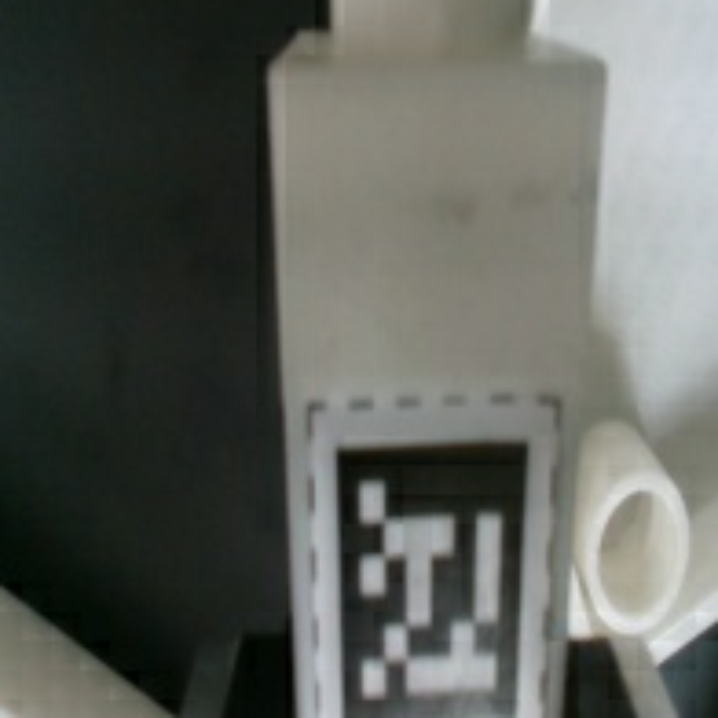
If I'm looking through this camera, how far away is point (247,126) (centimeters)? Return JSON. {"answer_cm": 18.9}
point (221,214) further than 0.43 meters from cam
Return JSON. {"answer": false}
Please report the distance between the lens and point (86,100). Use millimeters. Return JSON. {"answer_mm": 188}
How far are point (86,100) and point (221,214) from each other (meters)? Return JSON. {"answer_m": 0.046}
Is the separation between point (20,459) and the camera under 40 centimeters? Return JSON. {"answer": true}
